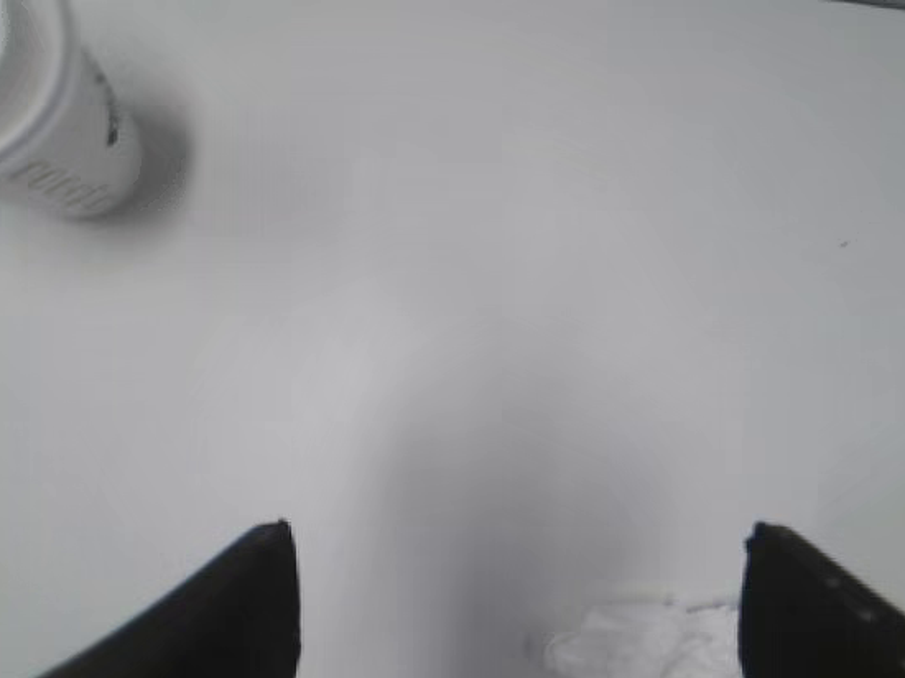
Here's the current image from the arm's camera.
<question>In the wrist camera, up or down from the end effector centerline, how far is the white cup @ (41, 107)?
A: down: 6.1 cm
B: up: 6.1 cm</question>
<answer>B: up: 6.1 cm</answer>
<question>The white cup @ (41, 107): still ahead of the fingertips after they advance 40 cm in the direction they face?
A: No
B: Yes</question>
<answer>A: No</answer>
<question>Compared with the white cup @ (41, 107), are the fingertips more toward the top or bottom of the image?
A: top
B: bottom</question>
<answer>B: bottom</answer>
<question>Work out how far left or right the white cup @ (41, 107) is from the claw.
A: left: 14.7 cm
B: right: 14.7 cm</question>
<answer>A: left: 14.7 cm</answer>
